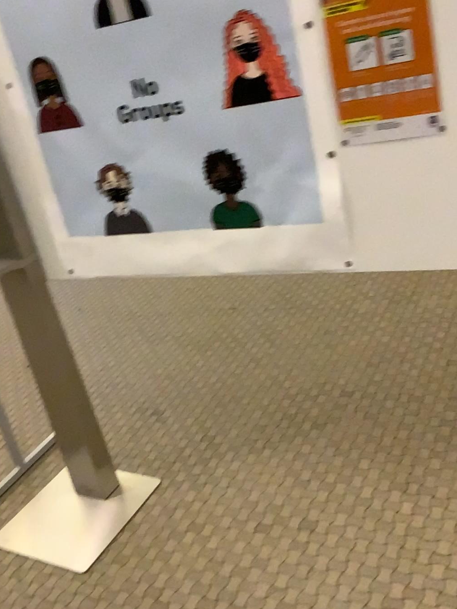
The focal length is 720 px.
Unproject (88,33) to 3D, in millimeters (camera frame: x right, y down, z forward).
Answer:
(-321, -621, 1608)

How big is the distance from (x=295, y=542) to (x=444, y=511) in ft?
1.32

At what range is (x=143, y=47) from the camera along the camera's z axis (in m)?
1.57

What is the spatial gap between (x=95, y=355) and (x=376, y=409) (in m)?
1.40

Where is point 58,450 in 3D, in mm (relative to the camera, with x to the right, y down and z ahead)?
(-560, 480, 2384)

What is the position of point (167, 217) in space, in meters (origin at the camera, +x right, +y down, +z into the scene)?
(-0.15, -0.21, 1.75)

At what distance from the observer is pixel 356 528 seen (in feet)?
6.47

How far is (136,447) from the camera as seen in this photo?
255cm

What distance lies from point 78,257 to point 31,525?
3.02 ft

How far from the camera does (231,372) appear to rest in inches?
114

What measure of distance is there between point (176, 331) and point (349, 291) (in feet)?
2.68

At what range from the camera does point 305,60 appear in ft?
4.71

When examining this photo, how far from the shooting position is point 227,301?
11.6 feet

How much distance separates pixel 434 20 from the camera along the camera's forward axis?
51.4 inches

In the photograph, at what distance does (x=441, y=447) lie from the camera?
2.19m

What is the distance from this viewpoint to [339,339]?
293 cm

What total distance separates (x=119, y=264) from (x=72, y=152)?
0.31 metres

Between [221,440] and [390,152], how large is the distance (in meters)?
1.32
